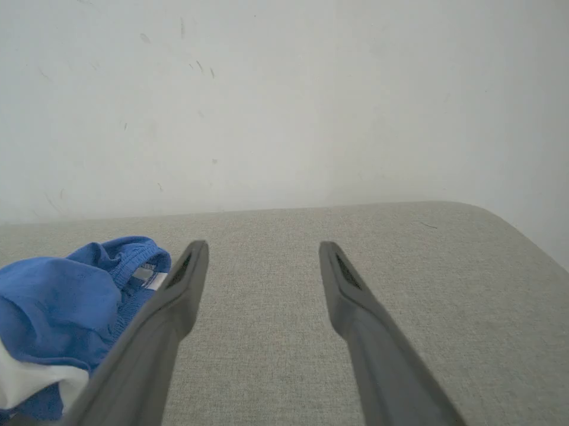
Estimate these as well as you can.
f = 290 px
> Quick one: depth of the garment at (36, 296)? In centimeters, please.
About 18.3 cm from the camera.
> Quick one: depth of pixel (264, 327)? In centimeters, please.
It's 25.0 cm away.
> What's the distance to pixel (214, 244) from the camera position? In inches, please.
Somewhere near 14.4 in.
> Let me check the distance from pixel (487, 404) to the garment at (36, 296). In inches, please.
Roughly 12.2 in.
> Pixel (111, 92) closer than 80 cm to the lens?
Yes
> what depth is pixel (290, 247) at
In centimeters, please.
Depth: 35.2 cm.
